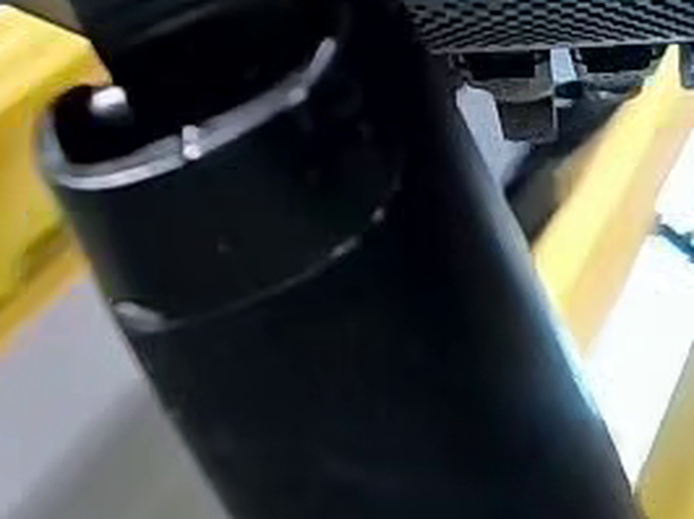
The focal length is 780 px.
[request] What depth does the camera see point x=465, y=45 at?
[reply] 8.1 cm.
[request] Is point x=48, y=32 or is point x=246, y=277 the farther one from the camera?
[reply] Point x=48, y=32.
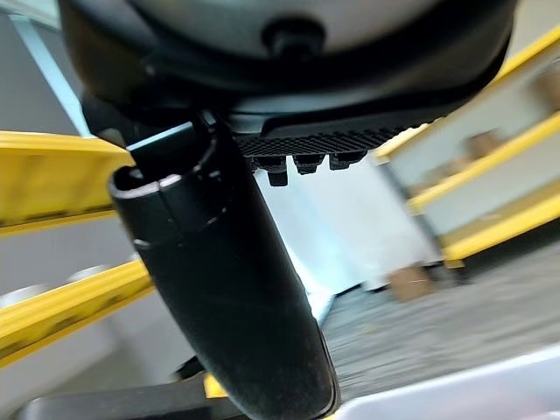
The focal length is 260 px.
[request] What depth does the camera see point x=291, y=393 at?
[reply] 7.9 cm.
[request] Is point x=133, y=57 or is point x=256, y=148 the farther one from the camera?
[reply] Point x=256, y=148.
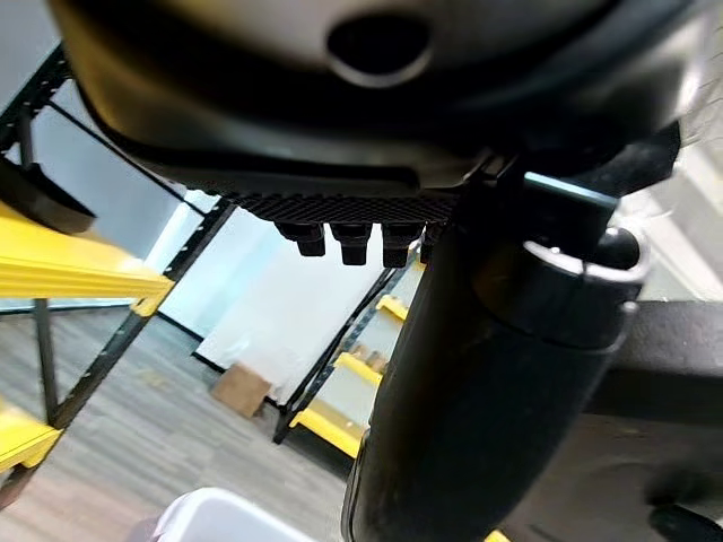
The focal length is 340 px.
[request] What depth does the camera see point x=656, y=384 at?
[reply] 13.2 cm.
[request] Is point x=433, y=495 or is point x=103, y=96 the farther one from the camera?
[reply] Point x=433, y=495.
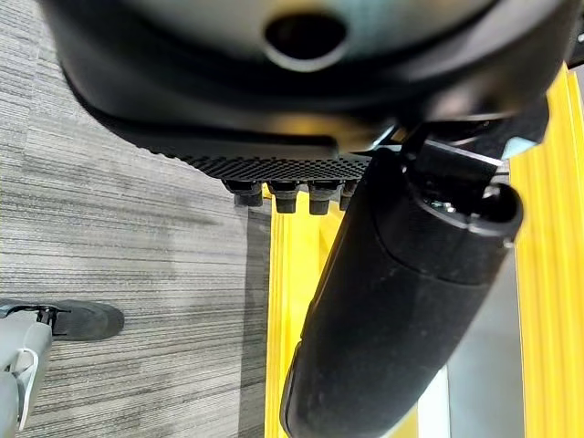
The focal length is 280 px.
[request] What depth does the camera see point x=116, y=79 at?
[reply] 4.8 cm.
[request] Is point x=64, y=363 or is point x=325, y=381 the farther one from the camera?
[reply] Point x=64, y=363.
